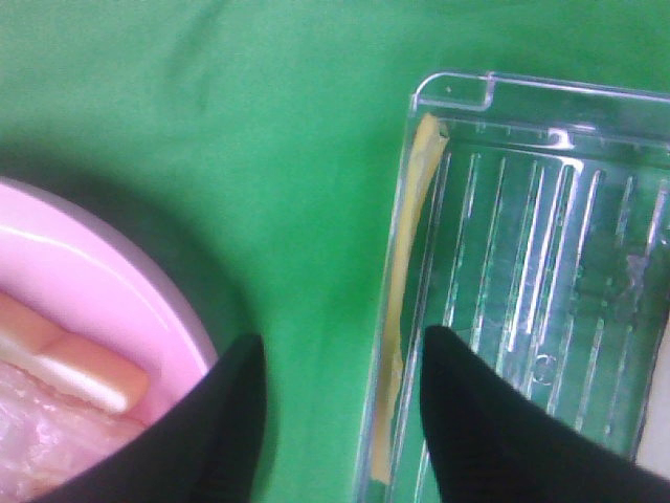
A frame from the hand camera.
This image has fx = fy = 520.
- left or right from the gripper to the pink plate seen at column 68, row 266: Left.
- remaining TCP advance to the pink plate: 8.3 centimetres.
